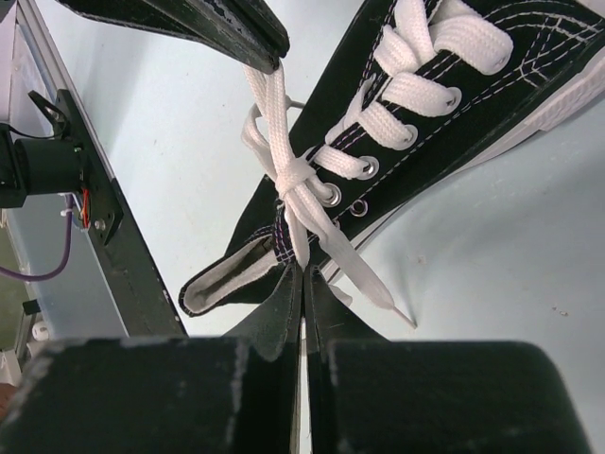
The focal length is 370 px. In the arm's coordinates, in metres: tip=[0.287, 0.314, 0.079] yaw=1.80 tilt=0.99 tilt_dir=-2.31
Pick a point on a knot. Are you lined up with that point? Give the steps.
Knot: pixel (297, 172)
Spot straight below the gripper: (382, 249)
Error right in the picture ≈ 0.010 m (measured in the arm's xy plane; from this camera angle, the point appears left of the landing spot)
Error up in the picture ≈ 0.039 m
Picture right, in the arm's axes = (cos(yaw), sin(yaw)) = (cos(1.80), sin(1.80)) = (-0.227, 0.974)
Picture up, in the arm's axes = (-sin(yaw), cos(yaw)) = (-0.974, -0.227)
Move = error right × picture right + error up × picture up = 0.010 × (-0.227, 0.974) + 0.039 × (-0.974, -0.227) = (-0.040, 0.001) m
Target = tip + move = (0.287, 0.314) + (-0.040, 0.001) = (0.247, 0.315) m
Length of the move = √((-0.040)² + 0.001²) = 0.040 m
Lined up (within 0.02 m)? 0.040 ≥ 0.02, so no
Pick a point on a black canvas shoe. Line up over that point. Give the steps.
Black canvas shoe: pixel (433, 85)
Spot straight below the gripper: (382, 249)
Error right in the picture ≈ 0.051 m
Error up in the picture ≈ 0.064 m
Picture right, in the arm's axes = (cos(yaw), sin(yaw)) = (cos(1.80), sin(1.80)) = (-0.227, 0.974)
Picture up, in the arm's axes = (-sin(yaw), cos(yaw)) = (-0.974, -0.227)
Move = error right × picture right + error up × picture up = 0.051 × (-0.227, 0.974) + 0.064 × (-0.974, -0.227) = (-0.074, 0.035) m
Target = tip + move = (0.287, 0.314) + (-0.074, 0.035) = (0.213, 0.349) m
Length of the move = √((-0.074)² + 0.035²) = 0.082 m
Lined up before the move (within 0.02 m)? 0.082 ≥ 0.02, so no
